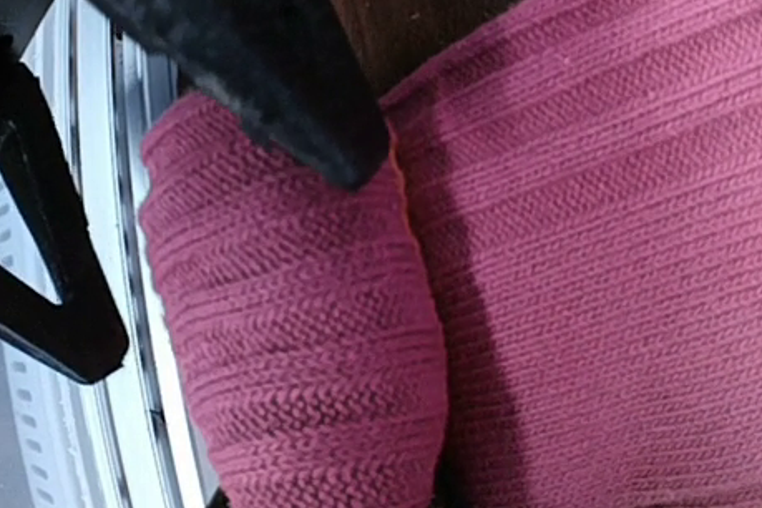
Say whether the arm needs to shift left or right to align with the sock at (623, 171). Right.
